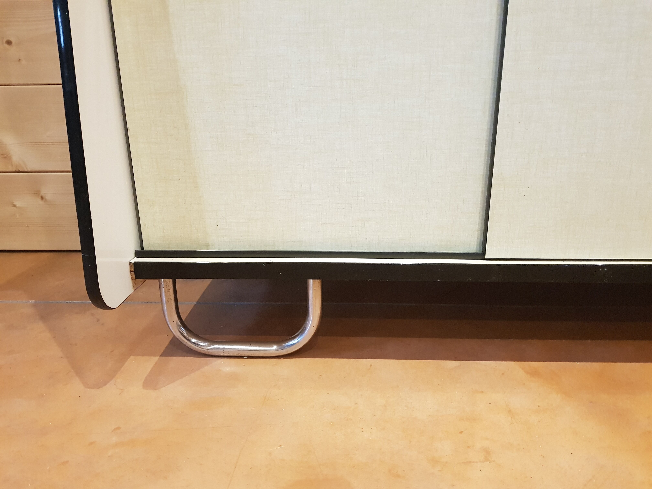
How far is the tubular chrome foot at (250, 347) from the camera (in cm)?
76.9
